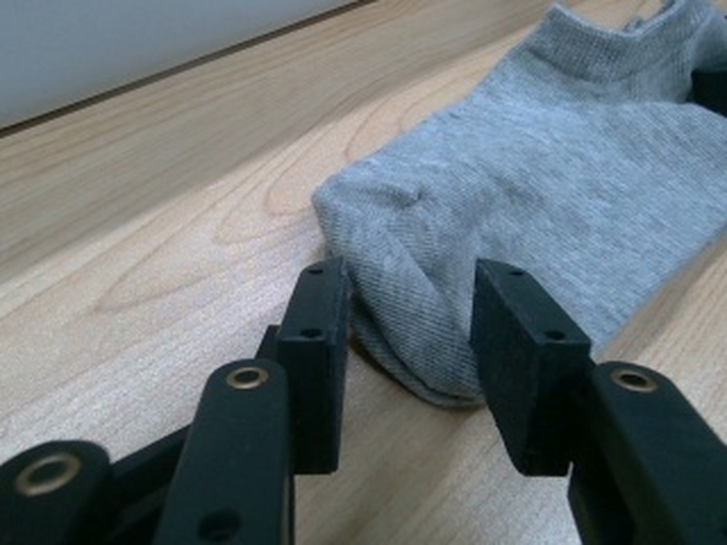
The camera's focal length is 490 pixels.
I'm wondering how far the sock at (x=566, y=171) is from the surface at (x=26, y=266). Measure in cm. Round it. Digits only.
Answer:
13
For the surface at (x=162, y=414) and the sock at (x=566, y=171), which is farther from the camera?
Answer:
sock at (x=566, y=171)
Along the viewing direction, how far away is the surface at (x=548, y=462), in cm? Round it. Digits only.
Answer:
7
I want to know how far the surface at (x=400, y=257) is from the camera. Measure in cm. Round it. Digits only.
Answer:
10
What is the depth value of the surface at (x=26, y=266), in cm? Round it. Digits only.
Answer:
11
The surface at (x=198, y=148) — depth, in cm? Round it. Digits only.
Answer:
14
